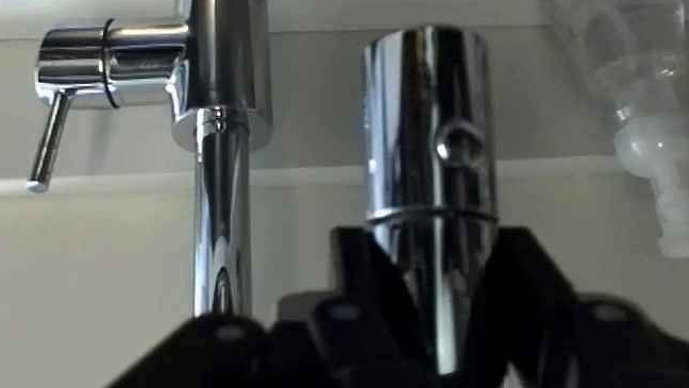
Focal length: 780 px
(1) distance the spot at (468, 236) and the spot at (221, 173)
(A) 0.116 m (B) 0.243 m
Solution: B
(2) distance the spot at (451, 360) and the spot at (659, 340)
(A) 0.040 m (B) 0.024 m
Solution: A
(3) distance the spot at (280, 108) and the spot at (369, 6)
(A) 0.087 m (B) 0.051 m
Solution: A
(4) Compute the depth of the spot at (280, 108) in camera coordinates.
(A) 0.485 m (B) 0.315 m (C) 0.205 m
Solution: A
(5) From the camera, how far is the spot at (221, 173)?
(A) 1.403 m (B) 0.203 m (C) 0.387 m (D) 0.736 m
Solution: C
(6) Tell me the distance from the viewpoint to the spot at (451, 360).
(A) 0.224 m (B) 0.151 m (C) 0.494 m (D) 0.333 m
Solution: B
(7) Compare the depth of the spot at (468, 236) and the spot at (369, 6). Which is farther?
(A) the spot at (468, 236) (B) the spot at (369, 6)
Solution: B
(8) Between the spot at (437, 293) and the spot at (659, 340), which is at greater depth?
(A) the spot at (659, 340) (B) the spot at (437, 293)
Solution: B
